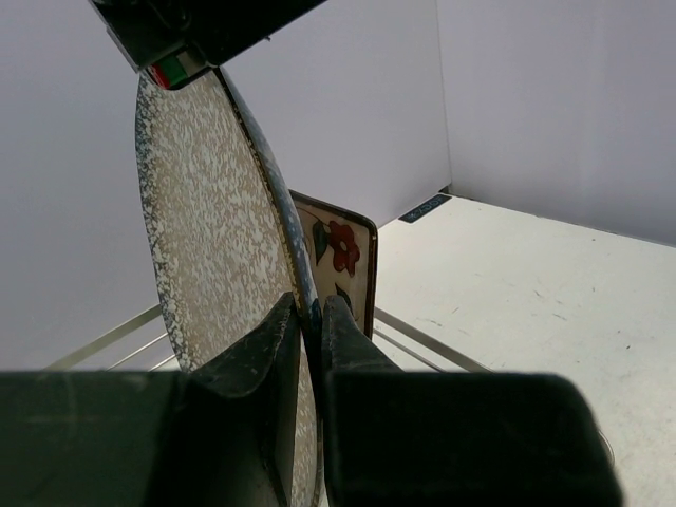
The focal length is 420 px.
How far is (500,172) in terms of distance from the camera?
0.706 m

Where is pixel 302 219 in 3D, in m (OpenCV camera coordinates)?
(-0.021, -0.029, 0.318)

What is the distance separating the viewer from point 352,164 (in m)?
0.649

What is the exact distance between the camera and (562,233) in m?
0.579

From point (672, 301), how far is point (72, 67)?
0.658m

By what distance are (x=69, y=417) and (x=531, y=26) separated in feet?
2.256

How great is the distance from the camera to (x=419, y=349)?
1.514 feet

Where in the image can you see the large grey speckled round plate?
[212,233]

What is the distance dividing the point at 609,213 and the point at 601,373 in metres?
0.309

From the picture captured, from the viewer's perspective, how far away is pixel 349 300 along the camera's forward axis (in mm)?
292

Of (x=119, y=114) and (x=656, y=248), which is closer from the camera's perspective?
(x=119, y=114)

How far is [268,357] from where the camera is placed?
8.7 cm

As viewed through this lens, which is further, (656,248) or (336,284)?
(656,248)

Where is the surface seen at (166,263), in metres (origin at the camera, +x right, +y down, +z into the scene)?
(-0.115, 0.004, 0.290)

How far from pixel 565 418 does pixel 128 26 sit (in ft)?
0.290

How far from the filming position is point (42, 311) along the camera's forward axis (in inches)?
18.00

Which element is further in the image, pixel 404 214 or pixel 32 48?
pixel 404 214

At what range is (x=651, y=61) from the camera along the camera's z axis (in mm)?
480
